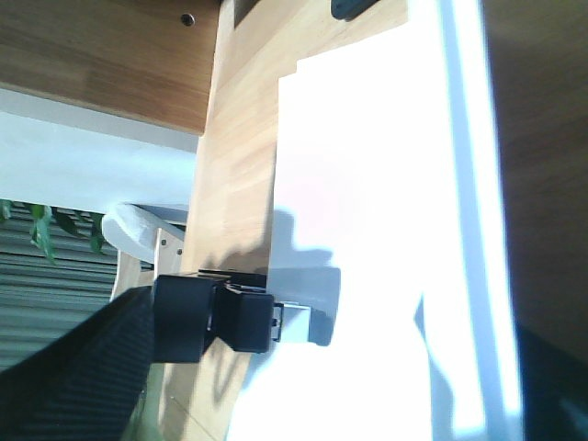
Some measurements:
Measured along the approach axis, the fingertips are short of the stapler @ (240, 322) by 4.1 centimeters.
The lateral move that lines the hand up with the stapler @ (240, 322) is 1.9 centimeters to the left.
